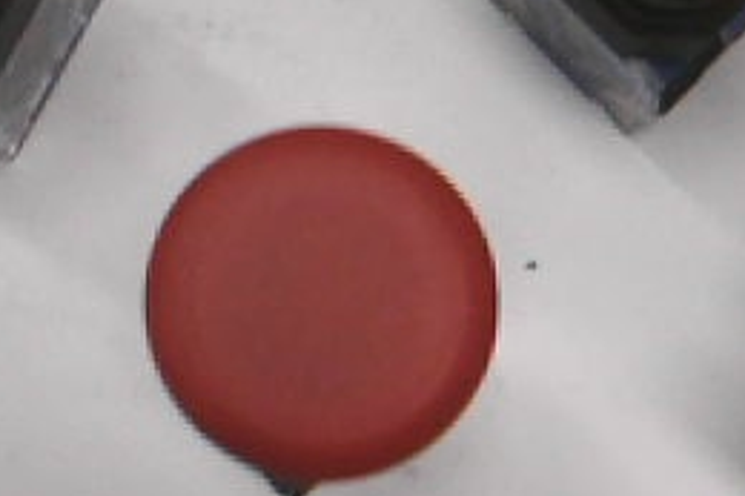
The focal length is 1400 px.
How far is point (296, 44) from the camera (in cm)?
22.8
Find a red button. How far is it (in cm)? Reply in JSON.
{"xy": [322, 279], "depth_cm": 15.1}
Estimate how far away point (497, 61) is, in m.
0.232
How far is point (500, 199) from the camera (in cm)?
23.0
